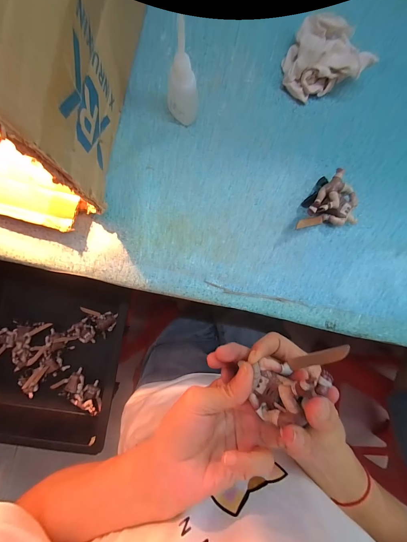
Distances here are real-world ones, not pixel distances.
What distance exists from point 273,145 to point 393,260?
0.622 feet

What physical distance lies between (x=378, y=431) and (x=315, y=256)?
3.730 ft

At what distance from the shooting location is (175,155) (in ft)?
0.86

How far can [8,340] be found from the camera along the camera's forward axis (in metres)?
0.52

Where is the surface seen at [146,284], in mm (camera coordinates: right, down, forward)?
(-61, 14, 256)

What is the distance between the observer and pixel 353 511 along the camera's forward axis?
0.23 meters

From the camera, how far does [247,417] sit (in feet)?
0.63

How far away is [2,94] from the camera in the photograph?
103mm

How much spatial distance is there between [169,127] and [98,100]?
8.2cm

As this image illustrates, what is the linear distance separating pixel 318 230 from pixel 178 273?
16.5cm

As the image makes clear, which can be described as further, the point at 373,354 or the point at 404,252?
the point at 373,354

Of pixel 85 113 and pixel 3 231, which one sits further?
pixel 3 231

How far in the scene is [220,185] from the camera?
26.5cm

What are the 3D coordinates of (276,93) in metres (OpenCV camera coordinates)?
(0.082, -0.200, 0.272)

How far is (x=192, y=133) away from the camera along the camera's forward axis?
0.26m

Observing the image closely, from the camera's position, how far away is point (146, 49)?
25.9cm

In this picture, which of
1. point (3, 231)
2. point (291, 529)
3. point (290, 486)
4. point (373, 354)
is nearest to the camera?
point (291, 529)

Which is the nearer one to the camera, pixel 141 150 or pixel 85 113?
pixel 85 113

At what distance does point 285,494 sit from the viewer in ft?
0.66

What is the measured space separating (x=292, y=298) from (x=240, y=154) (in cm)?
17.1

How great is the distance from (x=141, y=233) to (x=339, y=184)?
213 millimetres

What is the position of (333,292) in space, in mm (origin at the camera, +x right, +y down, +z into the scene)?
(147, 25, 272)

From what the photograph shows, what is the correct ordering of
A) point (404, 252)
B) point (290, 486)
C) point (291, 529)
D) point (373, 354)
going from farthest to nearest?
point (373, 354)
point (404, 252)
point (290, 486)
point (291, 529)
